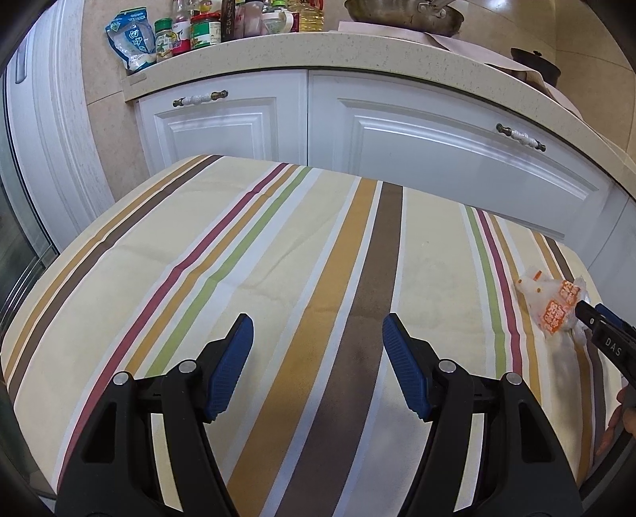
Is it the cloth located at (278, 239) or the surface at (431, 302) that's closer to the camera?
the surface at (431, 302)

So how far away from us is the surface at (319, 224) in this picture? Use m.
0.265 m

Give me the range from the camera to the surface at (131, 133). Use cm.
41.7 cm

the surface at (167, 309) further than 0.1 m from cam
yes

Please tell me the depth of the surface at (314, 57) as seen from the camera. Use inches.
11.5 in

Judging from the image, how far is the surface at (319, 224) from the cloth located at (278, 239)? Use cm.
4.9 cm

